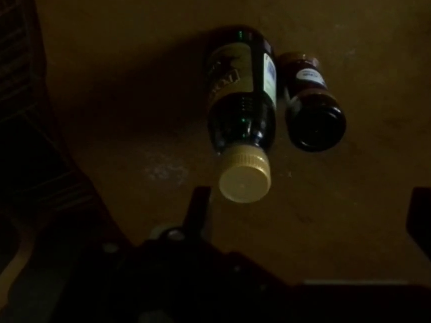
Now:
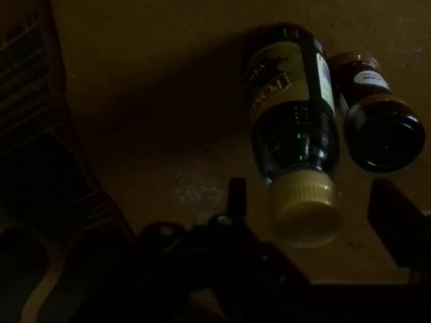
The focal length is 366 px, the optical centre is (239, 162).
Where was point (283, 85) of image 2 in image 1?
[233, 79]
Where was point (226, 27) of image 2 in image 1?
[191, 26]
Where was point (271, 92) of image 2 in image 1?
[224, 84]
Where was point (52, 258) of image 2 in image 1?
[22, 238]
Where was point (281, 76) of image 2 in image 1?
[232, 71]
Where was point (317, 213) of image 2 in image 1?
[250, 176]
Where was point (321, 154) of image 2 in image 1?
[259, 134]
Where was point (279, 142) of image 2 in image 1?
[227, 124]
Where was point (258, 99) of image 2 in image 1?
[214, 89]
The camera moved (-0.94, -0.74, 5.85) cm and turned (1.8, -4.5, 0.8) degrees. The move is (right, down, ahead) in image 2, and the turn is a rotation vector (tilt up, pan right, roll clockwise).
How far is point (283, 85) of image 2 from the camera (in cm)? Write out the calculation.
Same point in image 1: (233, 79)
Lens distortion: small
With the camera's turn undone = (233, 79) rotated by (-1.8, 4.5, -0.8) degrees = (261, 91)
Disparity in x = 261 - 283 = -22 px
Pixels from centre = 261 - 239 = 22 px
Depth = (focal length · move right - pixels from centre · move ahead) / disparity = (366 · (-0.94) - 22 · 5.85) / (-22) = (-344.04 - 128.7) / (-22) = -472.74 / (-22) = 21.5 cm
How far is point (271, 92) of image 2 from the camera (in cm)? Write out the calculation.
Same point in image 1: (224, 84)
Lens distortion: small
With the camera's turn undone = (224, 84) rotated by (-1.8, 4.5, -0.8) degrees = (252, 96)
Disparity in x = 252 - 271 = -19 px
Pixels from centre = 252 - 239 = 13 px
Depth = (focal length · move right - pixels from centre · move ahead) / disparity = (366 · (-0.94) - 13 · 5.85) / (-19) = (-344.04 - 76.05) / (-19) = -420.09 / (-19) = 22.1 cm
